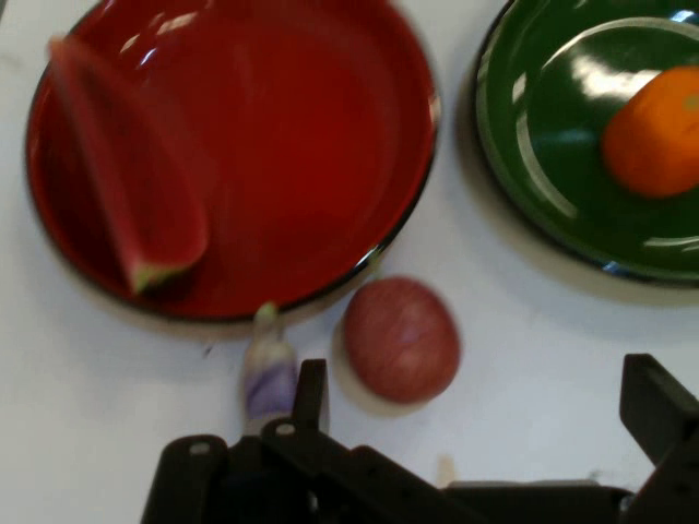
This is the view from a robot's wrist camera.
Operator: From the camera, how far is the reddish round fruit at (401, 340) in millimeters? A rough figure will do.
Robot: 325 mm
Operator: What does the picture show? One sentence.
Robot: A black gripper is over a white surface with a red dish holding a pinkish-red wedge, a green dish holding an orange fruit, and a reddish round item and a small white-and-purple item lying between them.
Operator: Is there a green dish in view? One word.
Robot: Yes
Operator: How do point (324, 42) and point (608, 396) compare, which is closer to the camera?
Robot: Point (608, 396)
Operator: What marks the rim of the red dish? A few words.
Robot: A thin black edge
